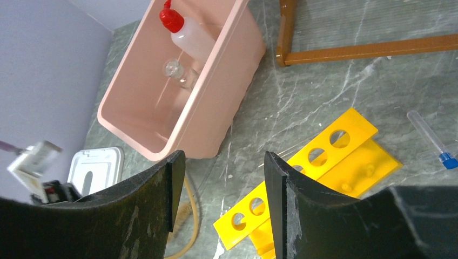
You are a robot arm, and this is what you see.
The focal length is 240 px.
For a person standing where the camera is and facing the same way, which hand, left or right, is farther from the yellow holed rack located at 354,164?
left
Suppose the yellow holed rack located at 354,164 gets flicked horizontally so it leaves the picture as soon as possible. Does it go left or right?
right
